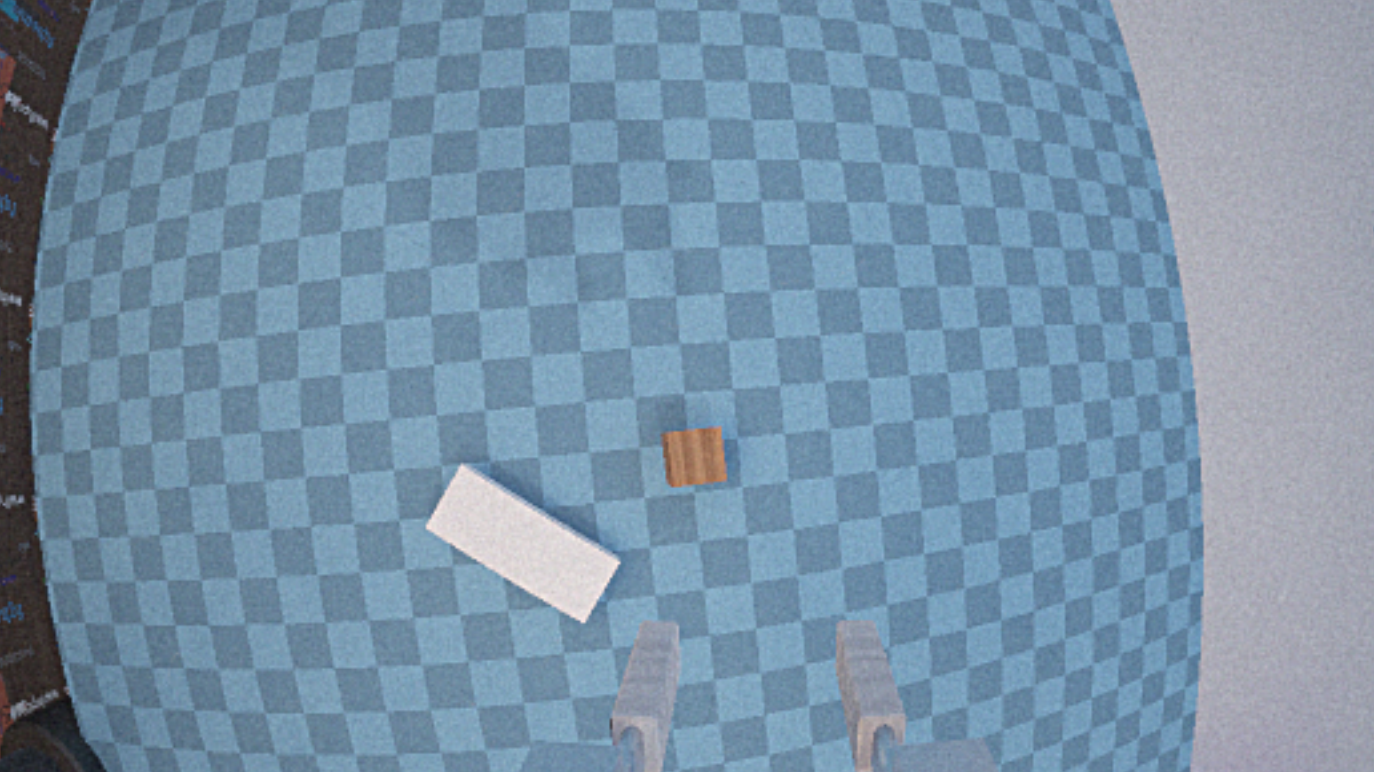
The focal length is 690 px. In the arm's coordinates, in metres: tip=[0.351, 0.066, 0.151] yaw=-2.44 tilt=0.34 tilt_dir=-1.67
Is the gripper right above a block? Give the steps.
Block: at (693, 456)
Going straight down, the gripper lands at: (663, 538)
Gap right in the picture ≈ 0.010 m
Gap up in the picture ≈ 0.037 m
Picture right, in the arm's axes = (cos(yaw), sin(yaw)) = (cos(-2.44), sin(-2.44)) = (-0.764, -0.645)
Picture up, in the arm's axes = (-sin(yaw), cos(yaw)) = (0.645, -0.764)
Move = gap right × picture right + gap up × picture up = 0.010 × (-0.764, -0.645) + 0.037 × (0.645, -0.764) = (0.016, -0.035) m
New position = tip + move = (0.351, 0.066) + (0.016, -0.035) = (0.367, 0.031) m
Length of the move = √(0.016² + (-0.035)²) = 0.038 m
Lined up (within 0.02 m)? 0.038 ≥ 0.02, so no
